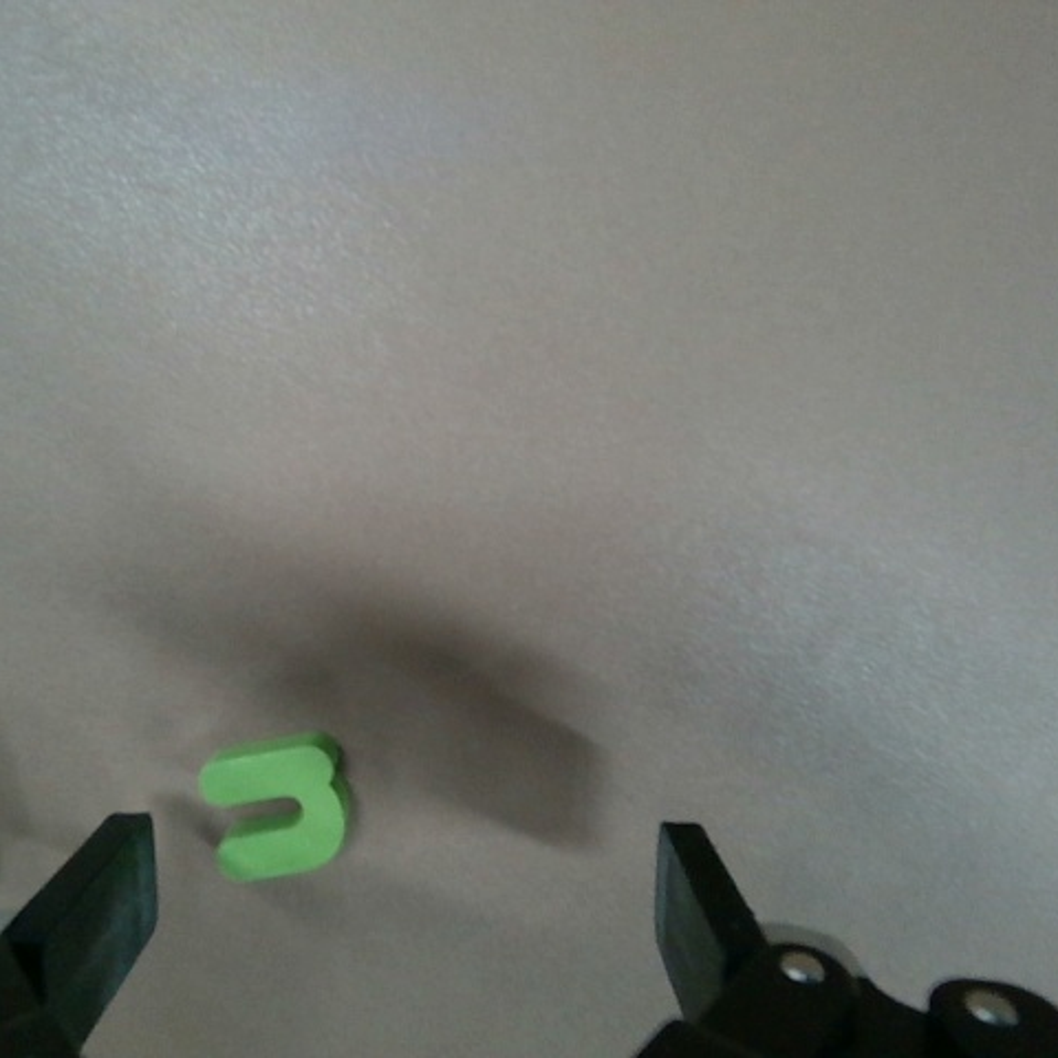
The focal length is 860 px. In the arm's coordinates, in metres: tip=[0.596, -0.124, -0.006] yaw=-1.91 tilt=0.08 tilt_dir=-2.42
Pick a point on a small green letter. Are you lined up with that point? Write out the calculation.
Small green letter: at (270, 847)
Spot straight below the gripper: (407, 861)
Gap right in the picture ≈ -0.024 m
Gap up in the picture ≈ 0.008 m
Picture right, in the arm's axes = (cos(yaw), sin(yaw)) = (cos(-1.91), sin(-1.91)) = (-0.333, -0.943)
Picture up, in the arm's axes = (-sin(yaw), cos(yaw)) = (0.943, -0.333)
Move = gap right · picture right + gap up · picture up = -0.024 · (-0.333, -0.943) + 0.008 · (0.943, -0.333) = (0.016, 0.020) m
Goal = tip + move = (0.596, -0.124) + (0.016, 0.020) = (0.612, -0.104) m
Length of the move = √(0.016² + 0.020²) = 0.026 m
Lined up (within 0.02 m)? 0.026 ≥ 0.02, so no
